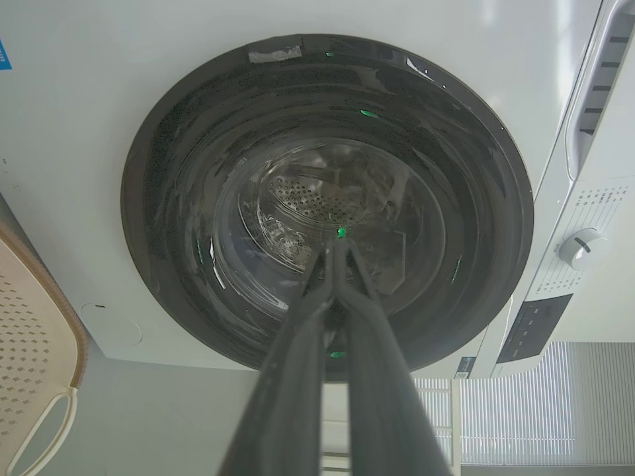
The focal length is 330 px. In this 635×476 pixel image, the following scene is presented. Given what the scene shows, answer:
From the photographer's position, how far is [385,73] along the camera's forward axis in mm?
286

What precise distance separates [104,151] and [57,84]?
0.08m

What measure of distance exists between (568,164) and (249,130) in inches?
14.22

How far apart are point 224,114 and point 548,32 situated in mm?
316

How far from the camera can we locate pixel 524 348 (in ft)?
1.80

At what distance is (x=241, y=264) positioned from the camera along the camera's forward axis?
0.49 metres

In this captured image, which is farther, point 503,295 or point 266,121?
point 503,295

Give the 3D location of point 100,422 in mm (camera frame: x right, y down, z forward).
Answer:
(-442, 377, 683)

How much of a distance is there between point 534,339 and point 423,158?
1.381 ft

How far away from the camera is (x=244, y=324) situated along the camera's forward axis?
50.6cm

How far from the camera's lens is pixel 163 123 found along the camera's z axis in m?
0.34

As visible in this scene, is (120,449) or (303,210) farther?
(120,449)

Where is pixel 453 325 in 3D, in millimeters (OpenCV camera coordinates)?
(191, 124, 446)

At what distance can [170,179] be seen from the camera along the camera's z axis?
38.0cm

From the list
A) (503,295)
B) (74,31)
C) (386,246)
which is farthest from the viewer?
(386,246)

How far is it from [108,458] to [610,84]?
1044 millimetres

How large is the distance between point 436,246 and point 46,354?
1.793 ft

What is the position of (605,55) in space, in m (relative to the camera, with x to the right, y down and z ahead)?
(0.277, -0.177, 0.275)

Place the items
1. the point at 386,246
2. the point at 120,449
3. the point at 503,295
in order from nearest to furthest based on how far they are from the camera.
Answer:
the point at 503,295, the point at 386,246, the point at 120,449

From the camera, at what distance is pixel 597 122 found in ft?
1.03

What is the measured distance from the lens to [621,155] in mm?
334

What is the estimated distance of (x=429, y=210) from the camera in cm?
39.0

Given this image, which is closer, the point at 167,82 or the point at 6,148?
the point at 167,82
